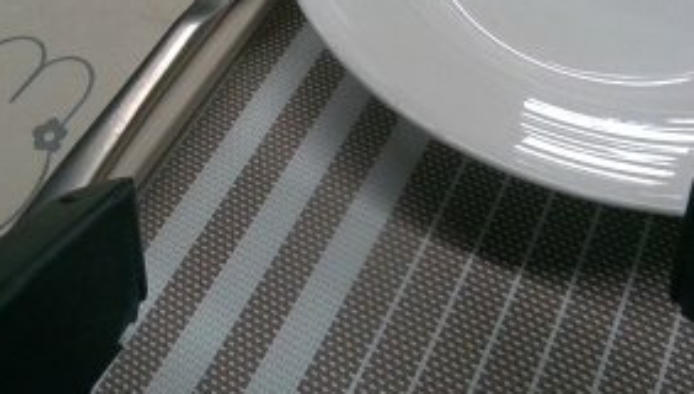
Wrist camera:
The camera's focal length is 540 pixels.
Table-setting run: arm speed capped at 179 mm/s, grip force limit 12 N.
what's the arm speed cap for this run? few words 179 mm/s
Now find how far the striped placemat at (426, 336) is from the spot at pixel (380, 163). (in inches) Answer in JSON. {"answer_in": 2.0}
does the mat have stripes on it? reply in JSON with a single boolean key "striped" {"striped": true}
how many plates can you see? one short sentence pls There is one plate in view.
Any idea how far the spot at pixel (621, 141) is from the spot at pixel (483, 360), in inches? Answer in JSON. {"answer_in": 2.4}
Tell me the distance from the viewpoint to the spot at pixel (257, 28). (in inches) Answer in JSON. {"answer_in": 7.0}
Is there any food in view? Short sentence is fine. No, there is no food in view.
